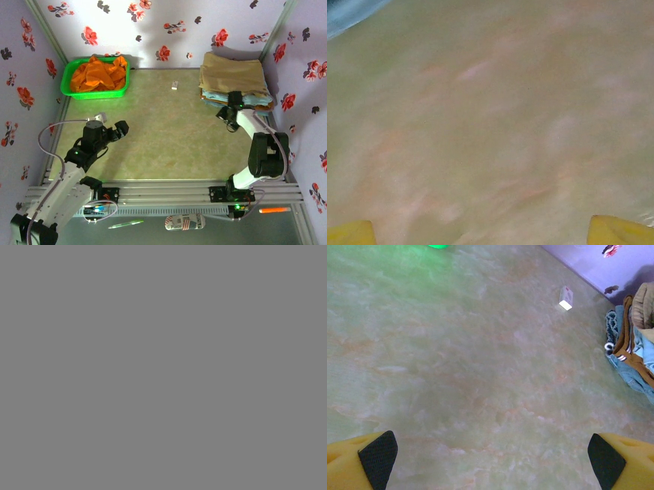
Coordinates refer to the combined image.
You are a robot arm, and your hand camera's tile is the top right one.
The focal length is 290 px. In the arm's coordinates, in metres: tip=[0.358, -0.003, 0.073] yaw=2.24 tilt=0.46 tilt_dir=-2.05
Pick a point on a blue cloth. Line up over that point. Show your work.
Blue cloth: pixel (332, 10)
Spot straight below the gripper: (504, 185)
Error right in the image: about -0.083 m
Error up in the image: about 0.092 m
Image right, in the arm's axes = (cos(yaw), sin(yaw)) = (cos(2.24), sin(2.24)) = (-0.620, 0.784)
Image up, in the arm's axes = (-sin(yaw), cos(yaw)) = (-0.784, -0.620)
Move = error right * image right + error up * image up = -0.083 * (-0.620, 0.784) + 0.092 * (-0.784, -0.620) = (-0.021, -0.122) m
Goal = tip + move = (0.358, -0.003) + (-0.021, -0.122) = (0.337, -0.125) m
Distance to move = sqrt((-0.021)^2 + (-0.122)^2) = 0.124 m
Lined up before moving (within 0.02 m)? 0.124 >= 0.02, so no
